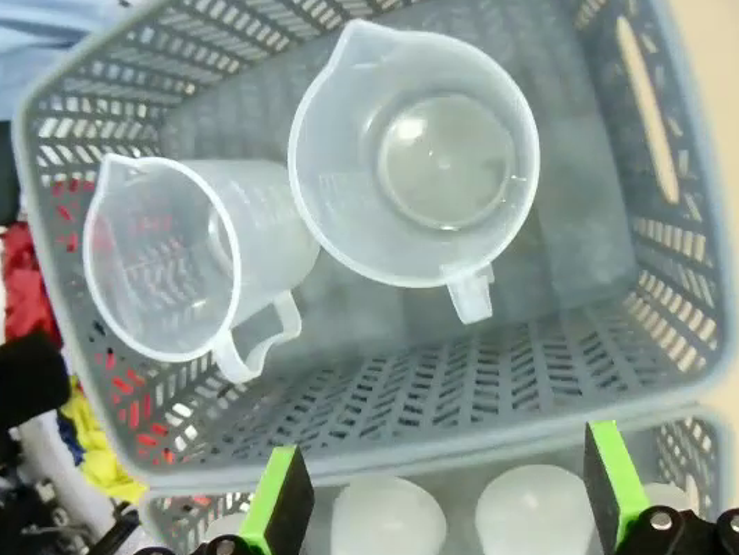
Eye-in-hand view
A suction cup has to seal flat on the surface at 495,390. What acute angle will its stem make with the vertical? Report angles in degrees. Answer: 88
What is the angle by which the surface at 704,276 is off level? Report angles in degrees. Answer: 86
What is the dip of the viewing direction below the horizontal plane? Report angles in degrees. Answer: 68
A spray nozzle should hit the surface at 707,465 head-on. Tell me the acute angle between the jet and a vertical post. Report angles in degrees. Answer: 85
